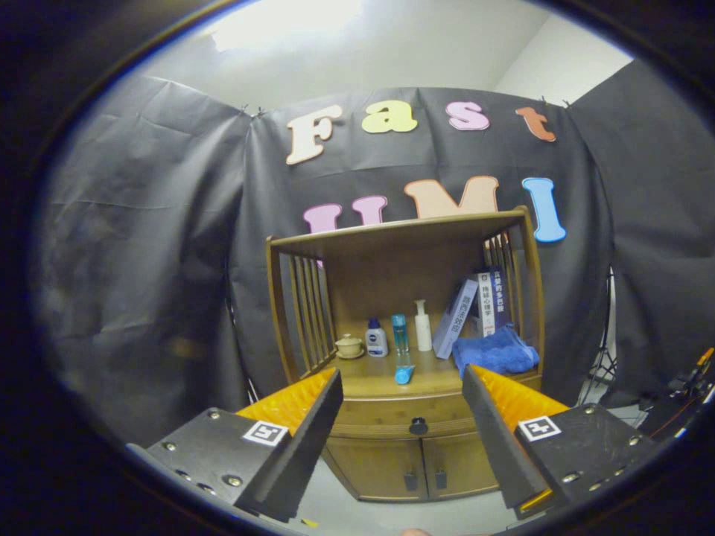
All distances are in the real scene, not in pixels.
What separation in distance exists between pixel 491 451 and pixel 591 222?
1.095 metres

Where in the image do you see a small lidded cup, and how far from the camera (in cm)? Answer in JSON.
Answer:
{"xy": [349, 345], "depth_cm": 70.0}

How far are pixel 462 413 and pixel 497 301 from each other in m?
0.337

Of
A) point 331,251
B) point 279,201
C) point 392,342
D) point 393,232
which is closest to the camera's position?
point 393,232

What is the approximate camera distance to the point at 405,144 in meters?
0.829

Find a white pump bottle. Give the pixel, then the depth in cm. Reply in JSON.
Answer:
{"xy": [423, 326], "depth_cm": 69.7}

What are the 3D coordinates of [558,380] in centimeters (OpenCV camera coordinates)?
(83.5, 56.2, 66.4)

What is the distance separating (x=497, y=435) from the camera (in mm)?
62

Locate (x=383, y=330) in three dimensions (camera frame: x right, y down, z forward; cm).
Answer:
(8.0, 23.5, 78.0)

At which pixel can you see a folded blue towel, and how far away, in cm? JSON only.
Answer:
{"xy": [495, 353], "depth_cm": 41.3}

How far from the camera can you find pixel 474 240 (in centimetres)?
65.9

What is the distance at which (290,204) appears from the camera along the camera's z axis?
2.973ft

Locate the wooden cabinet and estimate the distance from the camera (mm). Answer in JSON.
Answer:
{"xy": [406, 357], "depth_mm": 649}

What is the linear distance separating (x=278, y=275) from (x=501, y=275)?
0.540 meters

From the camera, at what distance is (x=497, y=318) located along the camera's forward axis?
54.1cm

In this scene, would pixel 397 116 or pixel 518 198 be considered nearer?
pixel 518 198

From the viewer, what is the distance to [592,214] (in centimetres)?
62.9

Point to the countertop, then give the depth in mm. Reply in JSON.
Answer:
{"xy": [369, 377], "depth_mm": 538}

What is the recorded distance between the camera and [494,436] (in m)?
0.065

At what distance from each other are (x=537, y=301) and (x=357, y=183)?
0.735 metres

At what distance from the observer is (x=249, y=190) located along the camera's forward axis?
0.881 meters

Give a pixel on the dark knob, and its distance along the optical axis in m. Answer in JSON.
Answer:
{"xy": [418, 426], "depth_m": 0.372}

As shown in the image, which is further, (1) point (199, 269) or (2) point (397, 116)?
(2) point (397, 116)
